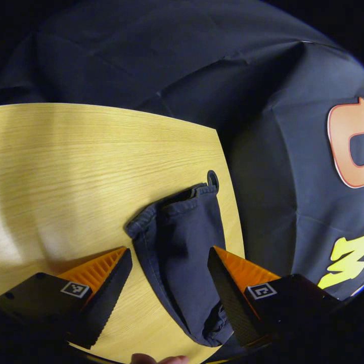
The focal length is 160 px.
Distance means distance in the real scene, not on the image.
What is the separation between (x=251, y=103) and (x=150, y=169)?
378mm

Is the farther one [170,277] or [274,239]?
[274,239]

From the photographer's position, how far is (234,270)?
95 mm

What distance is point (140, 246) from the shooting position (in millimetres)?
145

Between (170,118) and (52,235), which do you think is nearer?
(52,235)

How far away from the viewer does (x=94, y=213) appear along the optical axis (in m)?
0.12

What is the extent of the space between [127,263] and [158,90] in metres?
0.53

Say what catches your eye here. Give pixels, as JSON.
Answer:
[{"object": "cuffs", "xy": [175, 202]}]

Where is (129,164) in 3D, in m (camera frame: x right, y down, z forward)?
(-0.057, -0.022, 0.168)

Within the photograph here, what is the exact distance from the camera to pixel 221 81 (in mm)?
387

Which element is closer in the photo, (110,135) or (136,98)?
(110,135)

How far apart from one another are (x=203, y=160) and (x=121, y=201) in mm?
213

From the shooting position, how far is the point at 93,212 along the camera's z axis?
124 mm

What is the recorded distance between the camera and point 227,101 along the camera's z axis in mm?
412

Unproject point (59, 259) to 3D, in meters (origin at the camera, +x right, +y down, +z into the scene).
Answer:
(-0.096, 0.069, 0.086)

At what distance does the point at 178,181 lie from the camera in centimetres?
23.7

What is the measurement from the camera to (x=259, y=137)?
38.5 centimetres

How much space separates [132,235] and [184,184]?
0.423ft
